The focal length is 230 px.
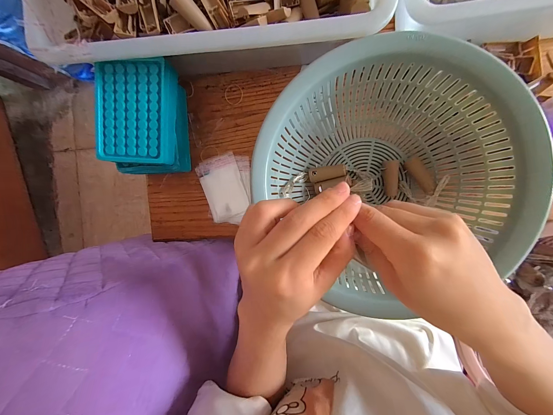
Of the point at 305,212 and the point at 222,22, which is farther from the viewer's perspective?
the point at 222,22

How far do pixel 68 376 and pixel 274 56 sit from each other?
16.34 inches

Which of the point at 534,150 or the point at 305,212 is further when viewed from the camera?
the point at 534,150

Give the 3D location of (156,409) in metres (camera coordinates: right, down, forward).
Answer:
(-0.124, 0.208, 0.240)

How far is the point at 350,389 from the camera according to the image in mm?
244

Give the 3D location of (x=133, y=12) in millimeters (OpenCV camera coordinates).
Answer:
(-154, -209, 250)

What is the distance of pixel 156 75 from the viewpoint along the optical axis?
295mm

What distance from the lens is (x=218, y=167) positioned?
0.38 meters

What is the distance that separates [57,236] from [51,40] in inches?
41.64

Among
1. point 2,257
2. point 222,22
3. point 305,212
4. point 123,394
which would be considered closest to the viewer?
point 305,212

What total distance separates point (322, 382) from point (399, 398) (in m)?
0.08

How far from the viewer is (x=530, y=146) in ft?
0.73

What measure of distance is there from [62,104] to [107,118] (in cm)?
97.5

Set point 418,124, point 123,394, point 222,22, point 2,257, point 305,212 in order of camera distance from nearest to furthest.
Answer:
point 305,212
point 123,394
point 222,22
point 418,124
point 2,257

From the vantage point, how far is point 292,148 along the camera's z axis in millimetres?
316

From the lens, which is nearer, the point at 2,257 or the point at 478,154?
the point at 478,154

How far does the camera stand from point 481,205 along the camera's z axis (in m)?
0.27

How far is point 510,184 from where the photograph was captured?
244 millimetres

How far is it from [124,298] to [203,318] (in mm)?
127

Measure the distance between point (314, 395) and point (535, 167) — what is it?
0.31 meters

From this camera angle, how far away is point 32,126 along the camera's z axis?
0.97m

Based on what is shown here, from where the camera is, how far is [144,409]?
225 millimetres

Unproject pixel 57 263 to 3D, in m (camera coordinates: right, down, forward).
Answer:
(-0.267, 0.069, 0.285)
